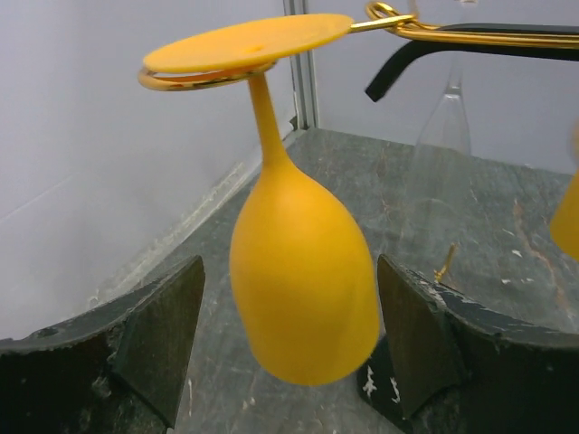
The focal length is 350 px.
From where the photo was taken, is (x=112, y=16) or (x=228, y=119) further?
(x=228, y=119)

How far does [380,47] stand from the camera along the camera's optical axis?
0.57m

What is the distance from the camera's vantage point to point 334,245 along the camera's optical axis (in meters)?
0.16

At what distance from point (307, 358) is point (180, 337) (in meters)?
0.08

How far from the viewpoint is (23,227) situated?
0.32 m

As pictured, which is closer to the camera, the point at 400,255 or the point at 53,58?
the point at 53,58

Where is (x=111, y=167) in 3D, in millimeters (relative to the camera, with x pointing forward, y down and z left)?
(378, -53, 198)

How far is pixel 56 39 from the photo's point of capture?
304mm

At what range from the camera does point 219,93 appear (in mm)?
499

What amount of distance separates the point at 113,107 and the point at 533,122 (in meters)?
0.57

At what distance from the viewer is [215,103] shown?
49.7 centimetres

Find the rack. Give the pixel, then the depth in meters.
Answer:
(471, 34), 0.149 meters

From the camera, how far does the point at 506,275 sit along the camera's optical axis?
0.38 meters

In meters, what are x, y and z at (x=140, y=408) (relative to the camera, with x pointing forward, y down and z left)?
(0.086, 0.047, 0.038)

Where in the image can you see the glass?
(303, 271)

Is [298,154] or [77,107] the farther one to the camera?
[298,154]

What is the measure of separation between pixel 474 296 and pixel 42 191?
1.426 feet

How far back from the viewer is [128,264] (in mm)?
427

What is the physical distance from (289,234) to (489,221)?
0.38 metres
